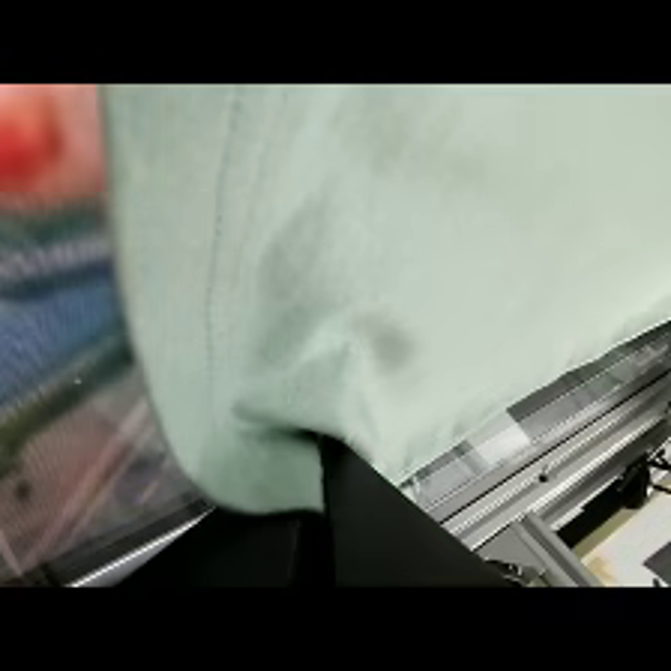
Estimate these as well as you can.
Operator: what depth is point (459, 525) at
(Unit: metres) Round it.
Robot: approx. 0.40 metres
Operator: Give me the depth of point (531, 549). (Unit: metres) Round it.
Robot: approx. 0.41 metres
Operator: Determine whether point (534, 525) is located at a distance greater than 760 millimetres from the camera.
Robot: nope
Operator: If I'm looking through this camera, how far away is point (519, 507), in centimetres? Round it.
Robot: approx. 42 centimetres
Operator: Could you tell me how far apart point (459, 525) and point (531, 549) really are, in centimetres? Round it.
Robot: approx. 5 centimetres
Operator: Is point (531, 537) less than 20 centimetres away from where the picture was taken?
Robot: nope
